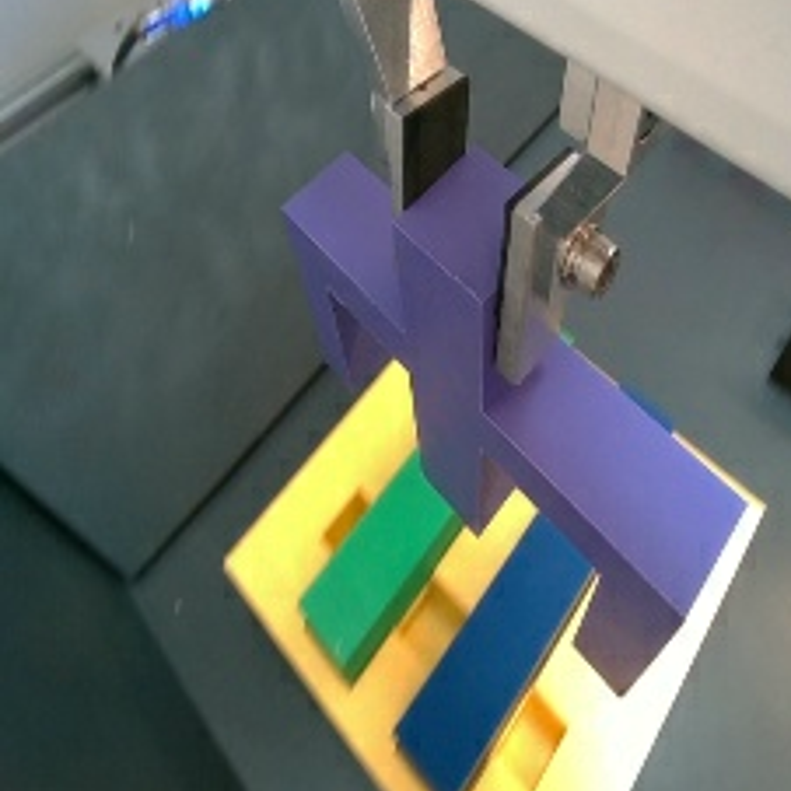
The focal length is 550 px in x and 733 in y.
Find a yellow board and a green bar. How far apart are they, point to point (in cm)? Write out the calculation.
Yellow board: pixel (565, 768), depth: about 27.4 cm
Green bar: pixel (397, 547), depth: about 29.8 cm
Difference in the image plane: about 11.7 cm
Depth difference = 29.8 - 27.4 = 2.4 cm
Distance = sqrt(difference in the image plane^2 + depth difference^2) = sqrt(11.7^2 + 2.4^2) = 11.9 cm
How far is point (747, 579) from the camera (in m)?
0.360
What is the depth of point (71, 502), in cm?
35.8
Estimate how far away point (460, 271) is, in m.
0.135
